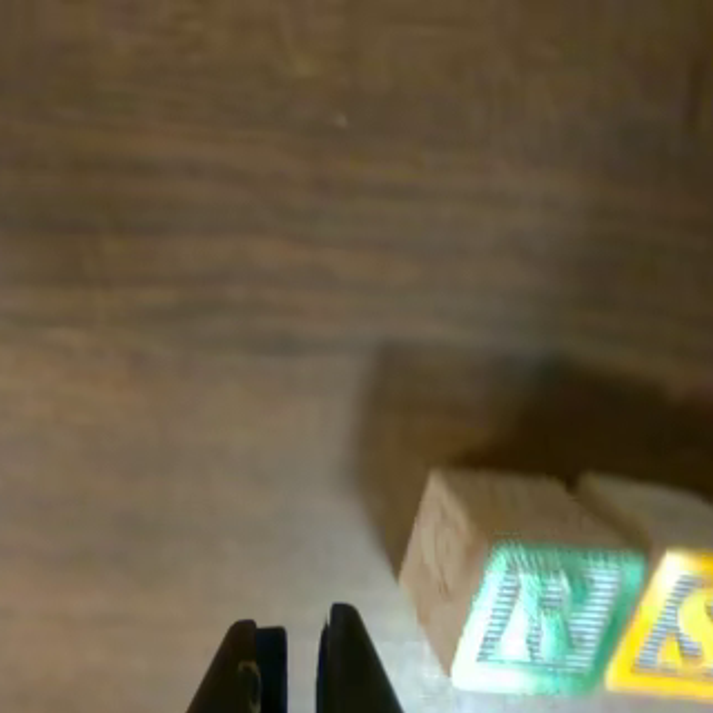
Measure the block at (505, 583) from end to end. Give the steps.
True size ≈ 4.5 cm
Opposite edges: (401, 574), (639, 595)
Size in pixels = √((639 - 401)² + (595 - 574)²) = 239 px
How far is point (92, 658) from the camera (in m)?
0.15
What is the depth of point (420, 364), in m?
0.14
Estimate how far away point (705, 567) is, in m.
0.13
